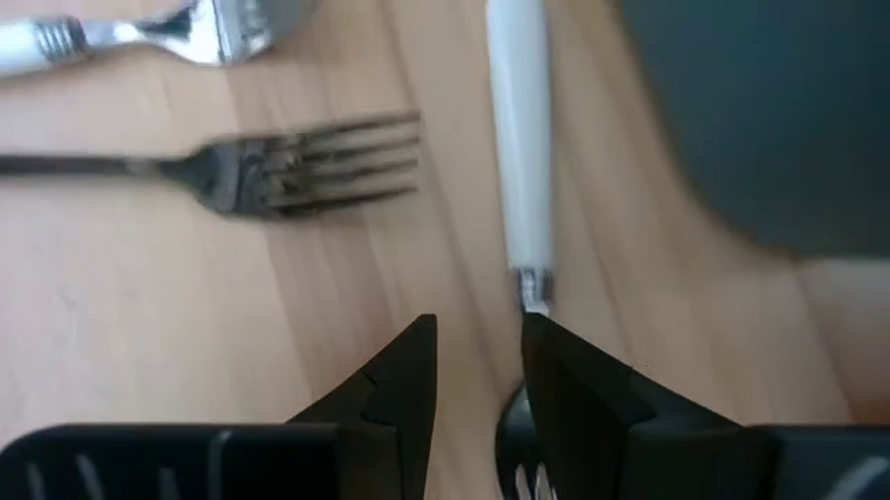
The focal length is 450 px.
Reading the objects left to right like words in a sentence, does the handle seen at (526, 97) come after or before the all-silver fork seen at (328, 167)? after
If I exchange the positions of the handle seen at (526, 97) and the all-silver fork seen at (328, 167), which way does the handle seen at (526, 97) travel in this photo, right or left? left
